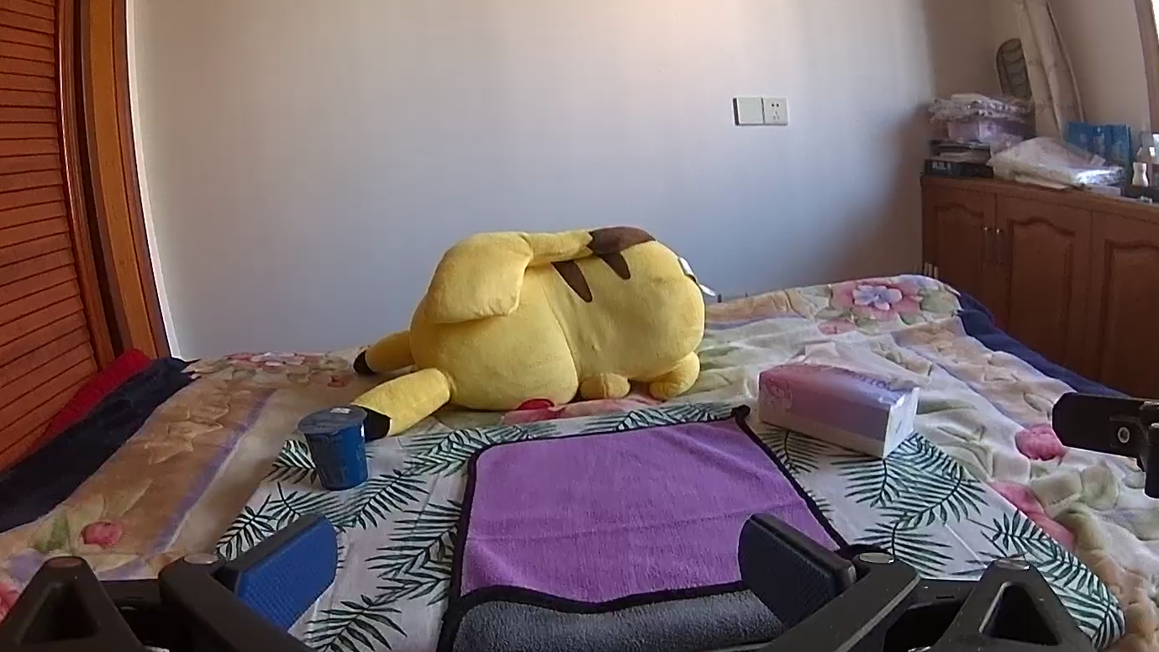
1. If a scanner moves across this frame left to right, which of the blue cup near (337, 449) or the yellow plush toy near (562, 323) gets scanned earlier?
the blue cup
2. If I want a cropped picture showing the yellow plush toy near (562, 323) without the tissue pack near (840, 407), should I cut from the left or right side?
right
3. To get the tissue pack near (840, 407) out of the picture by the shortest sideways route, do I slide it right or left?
right
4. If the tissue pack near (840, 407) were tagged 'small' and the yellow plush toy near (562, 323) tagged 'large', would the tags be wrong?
no
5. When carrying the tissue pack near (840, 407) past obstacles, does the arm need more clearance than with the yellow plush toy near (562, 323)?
no
